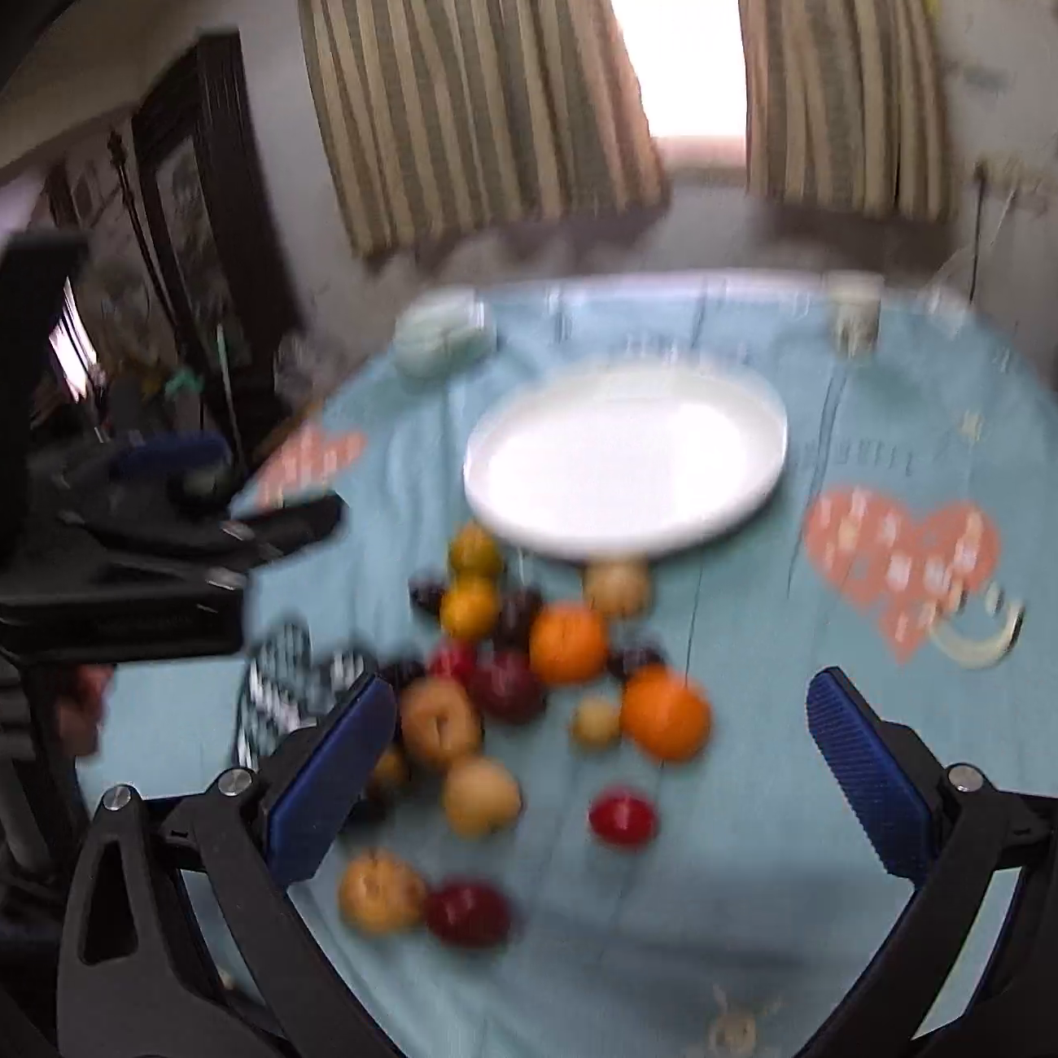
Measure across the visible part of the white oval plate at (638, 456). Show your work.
True size ≈ 25.1 cm
Edge pixels: (464, 468), (786, 449)
Apparent size = √((786 - 464)² + (468 - 449)²) = 323 px
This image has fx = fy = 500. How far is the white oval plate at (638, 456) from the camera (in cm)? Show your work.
Distance from the camera = focal length × true size / apparent size = 500 × 25.1 / 323 = 38.9 cm
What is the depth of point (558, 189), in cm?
87.6
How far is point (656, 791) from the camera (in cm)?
22.5
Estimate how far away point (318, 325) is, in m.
1.43
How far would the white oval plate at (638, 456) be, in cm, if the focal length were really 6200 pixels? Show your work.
Distance from the camera = focal length × true size / apparent size = 6200 × 25.1 / 323 = 481.8 cm
